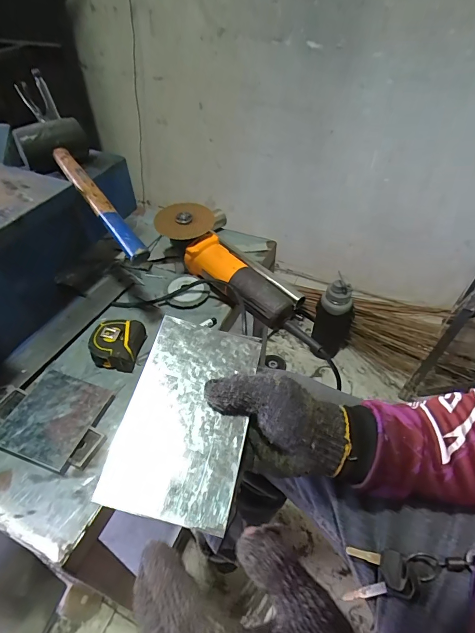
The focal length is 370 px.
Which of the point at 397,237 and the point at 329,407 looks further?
the point at 397,237

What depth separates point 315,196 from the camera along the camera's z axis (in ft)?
4.156

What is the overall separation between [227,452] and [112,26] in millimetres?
1354

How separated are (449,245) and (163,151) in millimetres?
1045

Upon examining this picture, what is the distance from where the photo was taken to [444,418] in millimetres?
343

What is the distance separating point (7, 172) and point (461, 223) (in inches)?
44.49

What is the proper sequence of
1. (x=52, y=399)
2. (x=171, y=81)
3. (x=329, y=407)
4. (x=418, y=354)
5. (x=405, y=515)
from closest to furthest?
(x=329, y=407) → (x=405, y=515) → (x=52, y=399) → (x=418, y=354) → (x=171, y=81)

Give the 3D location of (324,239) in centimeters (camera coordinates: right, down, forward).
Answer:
(32.2, -28.7, 136.1)

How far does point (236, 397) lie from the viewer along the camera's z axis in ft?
0.996

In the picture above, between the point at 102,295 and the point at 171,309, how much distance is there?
0.123 meters

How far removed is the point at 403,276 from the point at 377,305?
197mm

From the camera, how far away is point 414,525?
14.12 inches

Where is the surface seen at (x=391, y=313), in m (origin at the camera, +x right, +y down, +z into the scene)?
(0.488, -0.011, 1.159)

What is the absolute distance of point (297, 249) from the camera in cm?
145.6

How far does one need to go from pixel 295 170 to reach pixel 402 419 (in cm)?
110.4

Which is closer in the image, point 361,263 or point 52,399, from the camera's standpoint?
point 52,399

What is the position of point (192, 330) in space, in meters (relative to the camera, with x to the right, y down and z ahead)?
(-0.044, 0.014, 0.354)

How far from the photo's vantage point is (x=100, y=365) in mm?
517

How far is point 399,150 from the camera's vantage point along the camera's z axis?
3.181ft

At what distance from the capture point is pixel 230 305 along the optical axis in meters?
0.606

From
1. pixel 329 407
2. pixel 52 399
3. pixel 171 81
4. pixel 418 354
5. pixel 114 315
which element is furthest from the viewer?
pixel 171 81

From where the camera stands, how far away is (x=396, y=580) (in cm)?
33.7
